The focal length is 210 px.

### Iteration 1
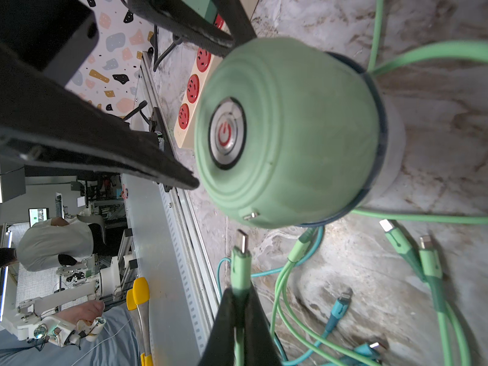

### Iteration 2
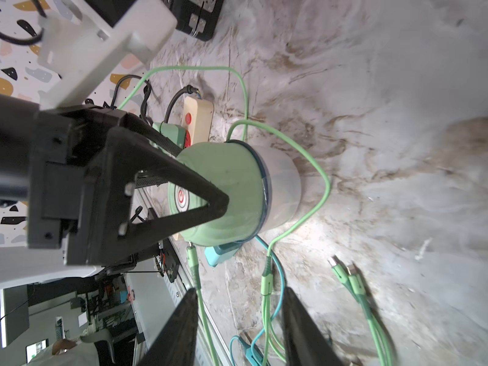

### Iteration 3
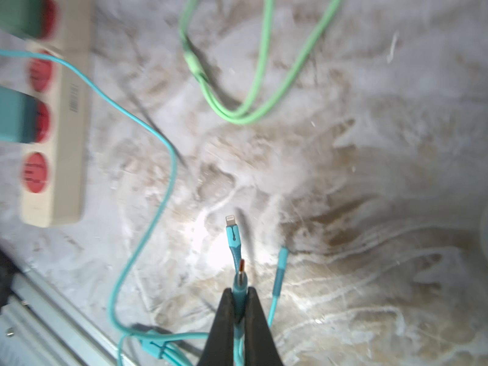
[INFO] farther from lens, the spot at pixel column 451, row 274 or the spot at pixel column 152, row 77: The spot at pixel column 152, row 77
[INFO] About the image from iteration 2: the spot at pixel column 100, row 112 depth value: 12.8 centimeters
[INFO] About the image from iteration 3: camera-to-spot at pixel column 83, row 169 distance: 21.1 centimeters
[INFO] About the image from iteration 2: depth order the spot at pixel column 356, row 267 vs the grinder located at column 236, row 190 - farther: The spot at pixel column 356, row 267
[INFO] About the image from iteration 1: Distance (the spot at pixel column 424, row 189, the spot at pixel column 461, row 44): 7.4 centimeters
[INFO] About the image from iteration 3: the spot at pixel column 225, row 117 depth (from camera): 14.8 centimeters
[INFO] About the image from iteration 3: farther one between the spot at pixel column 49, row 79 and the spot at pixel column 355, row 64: The spot at pixel column 49, row 79
